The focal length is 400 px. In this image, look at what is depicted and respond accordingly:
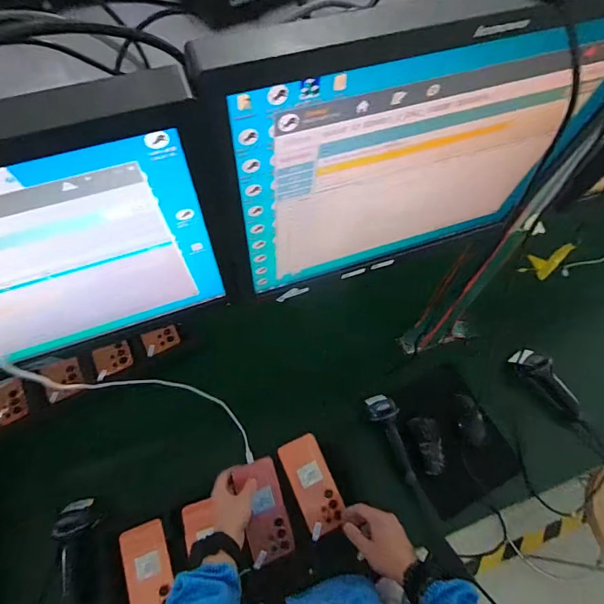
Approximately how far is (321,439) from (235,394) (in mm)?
222

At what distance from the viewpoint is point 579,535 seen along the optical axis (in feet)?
3.991

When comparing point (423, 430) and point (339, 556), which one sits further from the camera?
point (423, 430)

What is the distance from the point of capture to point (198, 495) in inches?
29.93

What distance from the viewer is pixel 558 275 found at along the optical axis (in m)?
1.003

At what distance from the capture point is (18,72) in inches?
11.34

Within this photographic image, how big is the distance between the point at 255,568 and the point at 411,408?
404 millimetres

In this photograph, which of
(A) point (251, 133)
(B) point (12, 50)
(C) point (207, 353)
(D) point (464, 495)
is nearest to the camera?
(A) point (251, 133)

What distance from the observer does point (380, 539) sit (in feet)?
1.959

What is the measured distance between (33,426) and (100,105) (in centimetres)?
85.1

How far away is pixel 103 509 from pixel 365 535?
18.62 inches

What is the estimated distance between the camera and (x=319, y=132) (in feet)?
0.884

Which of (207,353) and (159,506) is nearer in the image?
(159,506)

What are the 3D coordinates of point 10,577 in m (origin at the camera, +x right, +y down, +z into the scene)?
(-0.519, 0.492, 0.707)

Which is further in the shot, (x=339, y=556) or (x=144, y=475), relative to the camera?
(x=144, y=475)

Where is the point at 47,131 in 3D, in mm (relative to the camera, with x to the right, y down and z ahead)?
(-127, -85, 197)

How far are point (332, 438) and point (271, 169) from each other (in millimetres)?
632

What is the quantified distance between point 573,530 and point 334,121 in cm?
151.2

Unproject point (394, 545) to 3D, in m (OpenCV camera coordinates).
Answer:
(0.138, 0.361, 0.588)

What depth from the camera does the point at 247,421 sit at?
867mm

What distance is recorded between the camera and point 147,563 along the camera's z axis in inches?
27.26

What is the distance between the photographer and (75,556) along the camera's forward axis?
682 millimetres

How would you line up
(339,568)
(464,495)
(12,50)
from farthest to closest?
(464,495) → (339,568) → (12,50)
